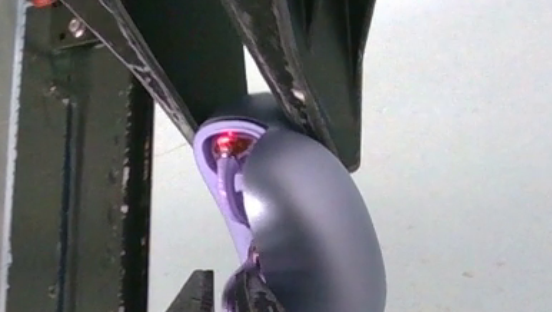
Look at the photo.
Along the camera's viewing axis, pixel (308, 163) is 130 mm out.
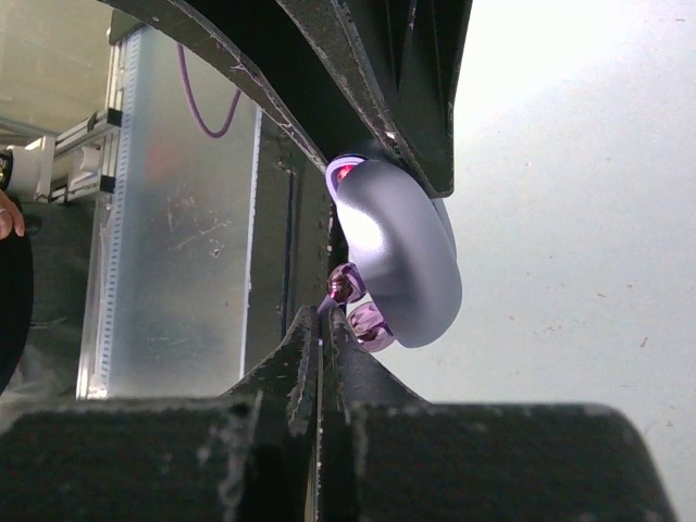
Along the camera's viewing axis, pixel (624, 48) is 329 mm out.
